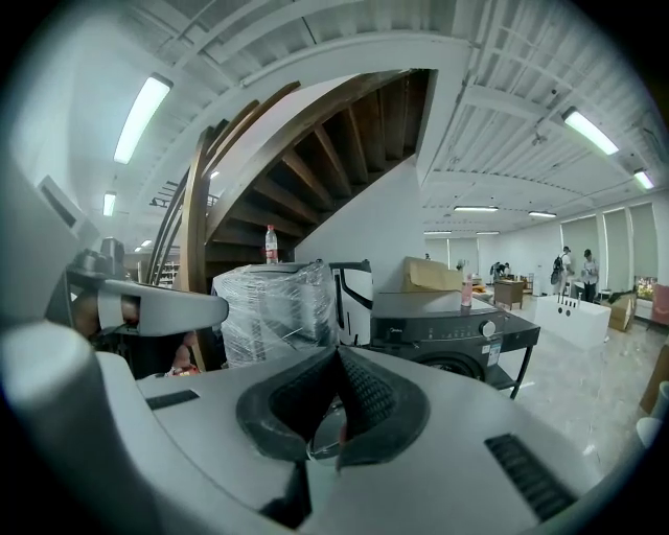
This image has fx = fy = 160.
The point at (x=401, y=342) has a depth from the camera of fifty-eight centimetres.
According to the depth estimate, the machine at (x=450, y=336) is fifty-two centimetres from the camera.
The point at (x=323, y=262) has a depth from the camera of ninety-three centimetres.
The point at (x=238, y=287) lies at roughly seventy-five centimetres from the camera.
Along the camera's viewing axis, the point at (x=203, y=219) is ninety-nine centimetres out.
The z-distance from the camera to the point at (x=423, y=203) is three hundred fifty-seven centimetres.
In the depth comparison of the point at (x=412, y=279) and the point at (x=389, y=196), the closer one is the point at (x=412, y=279).
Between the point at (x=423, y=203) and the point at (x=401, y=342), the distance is four hundred eight centimetres.
